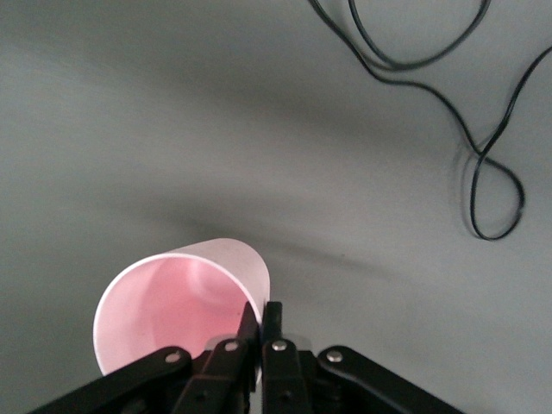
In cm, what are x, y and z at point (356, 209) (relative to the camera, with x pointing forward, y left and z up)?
(30.4, -7.1, -0.1)

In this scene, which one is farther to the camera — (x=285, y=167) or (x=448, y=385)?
(x=448, y=385)

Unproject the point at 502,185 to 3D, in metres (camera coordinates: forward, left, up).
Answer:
(0.296, -0.201, 0.020)

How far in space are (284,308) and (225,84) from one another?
21.3 centimetres

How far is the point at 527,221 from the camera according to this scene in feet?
0.984

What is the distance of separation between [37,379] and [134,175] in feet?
0.778

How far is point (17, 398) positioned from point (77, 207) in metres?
0.213

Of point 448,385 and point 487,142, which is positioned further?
point 448,385

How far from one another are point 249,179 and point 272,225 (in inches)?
1.85

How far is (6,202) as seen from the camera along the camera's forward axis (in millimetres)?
313

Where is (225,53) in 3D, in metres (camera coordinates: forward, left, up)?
(0.289, 0.046, 0.135)

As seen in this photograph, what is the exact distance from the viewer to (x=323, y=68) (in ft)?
0.945

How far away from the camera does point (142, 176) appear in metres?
0.306

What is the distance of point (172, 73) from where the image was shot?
11.51 inches

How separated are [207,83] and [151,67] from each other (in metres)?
0.051

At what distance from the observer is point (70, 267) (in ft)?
1.049

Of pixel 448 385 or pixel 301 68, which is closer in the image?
pixel 301 68

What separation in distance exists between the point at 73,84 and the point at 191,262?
0.675 feet

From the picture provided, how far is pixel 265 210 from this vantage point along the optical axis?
30.7 cm

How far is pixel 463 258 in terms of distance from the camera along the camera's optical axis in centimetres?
30.7

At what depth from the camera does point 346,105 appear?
292 mm
